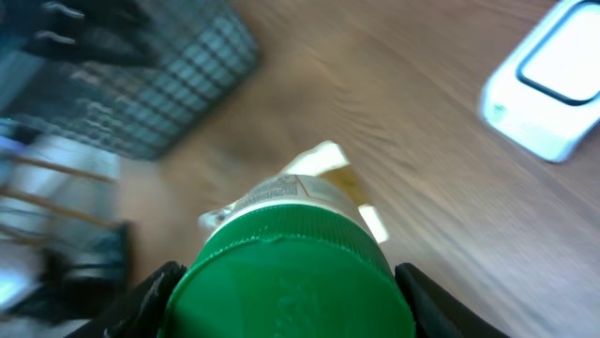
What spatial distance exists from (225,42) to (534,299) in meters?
0.529

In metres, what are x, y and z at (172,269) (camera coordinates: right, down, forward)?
(-0.034, 0.028, 0.083)

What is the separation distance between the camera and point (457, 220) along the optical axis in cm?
32.0

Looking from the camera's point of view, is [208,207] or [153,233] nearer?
[208,207]

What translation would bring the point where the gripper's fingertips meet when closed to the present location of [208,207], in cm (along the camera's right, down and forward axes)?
(-15.0, 3.4, 42.1)

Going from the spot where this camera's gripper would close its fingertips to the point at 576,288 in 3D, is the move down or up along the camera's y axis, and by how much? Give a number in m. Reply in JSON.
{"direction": "down", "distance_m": 0.067}

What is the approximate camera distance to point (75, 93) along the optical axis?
44.6cm

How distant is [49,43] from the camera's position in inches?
14.18

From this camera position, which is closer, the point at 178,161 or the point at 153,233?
the point at 153,233

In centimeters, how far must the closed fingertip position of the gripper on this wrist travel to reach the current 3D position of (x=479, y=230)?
28.3

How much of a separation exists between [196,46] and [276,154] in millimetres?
218

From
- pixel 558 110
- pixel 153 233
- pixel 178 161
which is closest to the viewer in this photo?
pixel 558 110

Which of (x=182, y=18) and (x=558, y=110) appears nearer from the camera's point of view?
(x=558, y=110)

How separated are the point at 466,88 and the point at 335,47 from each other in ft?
0.782

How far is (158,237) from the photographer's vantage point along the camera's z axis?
550 millimetres

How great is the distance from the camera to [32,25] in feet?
1.124

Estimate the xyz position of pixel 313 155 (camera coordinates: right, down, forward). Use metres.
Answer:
(0.023, -0.017, 0.437)

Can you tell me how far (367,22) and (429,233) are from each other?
0.373 metres

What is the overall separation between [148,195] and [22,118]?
24.6cm

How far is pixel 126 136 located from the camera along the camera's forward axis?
546mm

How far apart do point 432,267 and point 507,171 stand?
0.128 m

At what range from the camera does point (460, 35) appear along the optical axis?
415 millimetres

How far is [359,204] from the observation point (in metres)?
0.367

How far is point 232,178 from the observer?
516 mm

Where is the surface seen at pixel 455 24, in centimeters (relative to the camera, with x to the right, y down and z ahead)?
(22.3, -20.2, 42.7)

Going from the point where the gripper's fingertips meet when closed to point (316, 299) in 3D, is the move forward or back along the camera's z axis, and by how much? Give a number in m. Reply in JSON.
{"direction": "back", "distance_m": 0.025}

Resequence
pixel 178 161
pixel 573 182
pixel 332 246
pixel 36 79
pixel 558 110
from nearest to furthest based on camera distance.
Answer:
pixel 332 246 < pixel 558 110 < pixel 573 182 < pixel 36 79 < pixel 178 161
